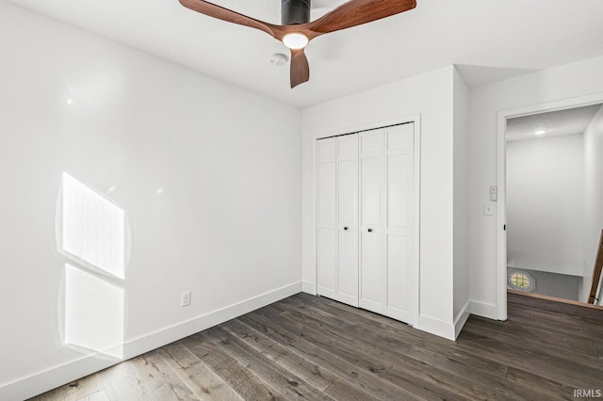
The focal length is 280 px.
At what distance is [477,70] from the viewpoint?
2.58 meters

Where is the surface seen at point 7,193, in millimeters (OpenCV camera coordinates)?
(-1805, -43, 1688)

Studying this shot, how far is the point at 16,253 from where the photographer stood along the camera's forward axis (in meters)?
1.72

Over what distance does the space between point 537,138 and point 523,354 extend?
4998mm

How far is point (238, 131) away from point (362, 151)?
1.38m

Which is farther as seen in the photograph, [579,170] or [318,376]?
[579,170]

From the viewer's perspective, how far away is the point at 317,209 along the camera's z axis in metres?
3.58

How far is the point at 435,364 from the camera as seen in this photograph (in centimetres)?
208

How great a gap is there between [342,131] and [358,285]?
1820 millimetres

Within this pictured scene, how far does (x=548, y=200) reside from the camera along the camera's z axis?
534 centimetres

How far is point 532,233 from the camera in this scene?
5570 mm

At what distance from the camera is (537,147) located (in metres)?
5.46

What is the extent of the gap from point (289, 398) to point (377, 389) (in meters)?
0.58

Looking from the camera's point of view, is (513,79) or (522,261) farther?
(522,261)

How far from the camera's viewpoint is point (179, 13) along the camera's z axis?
1.79 m

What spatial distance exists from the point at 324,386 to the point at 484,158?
8.88ft

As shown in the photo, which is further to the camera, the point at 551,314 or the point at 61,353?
the point at 551,314

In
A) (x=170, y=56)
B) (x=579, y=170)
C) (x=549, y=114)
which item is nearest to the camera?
(x=170, y=56)

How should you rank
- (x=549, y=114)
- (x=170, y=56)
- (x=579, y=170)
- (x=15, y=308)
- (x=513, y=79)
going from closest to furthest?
(x=15, y=308) < (x=170, y=56) < (x=513, y=79) < (x=549, y=114) < (x=579, y=170)

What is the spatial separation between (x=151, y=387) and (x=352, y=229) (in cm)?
232

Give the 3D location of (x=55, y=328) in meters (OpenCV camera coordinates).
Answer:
(-1.66, 0.86, 1.85)

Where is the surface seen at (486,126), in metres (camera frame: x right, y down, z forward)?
(1.97, -0.79, 2.94)

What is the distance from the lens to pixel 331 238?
11.3ft
